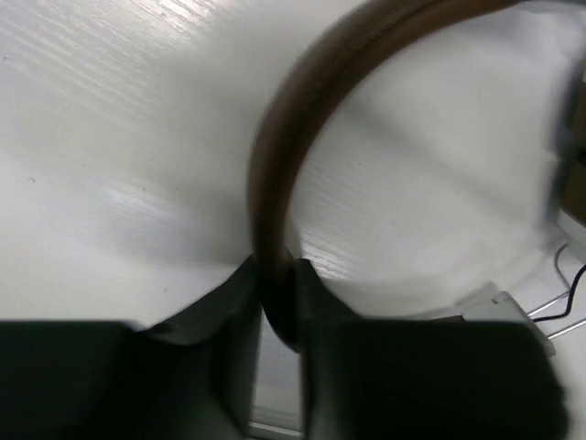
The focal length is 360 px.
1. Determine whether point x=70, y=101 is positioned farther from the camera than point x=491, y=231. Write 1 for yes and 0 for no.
0
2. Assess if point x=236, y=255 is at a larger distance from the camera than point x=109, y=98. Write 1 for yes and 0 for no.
1
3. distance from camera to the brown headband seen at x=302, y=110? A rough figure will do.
~11 centimetres
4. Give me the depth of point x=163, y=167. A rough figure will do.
~13 centimetres
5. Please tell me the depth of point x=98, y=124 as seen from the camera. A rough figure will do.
~12 centimetres
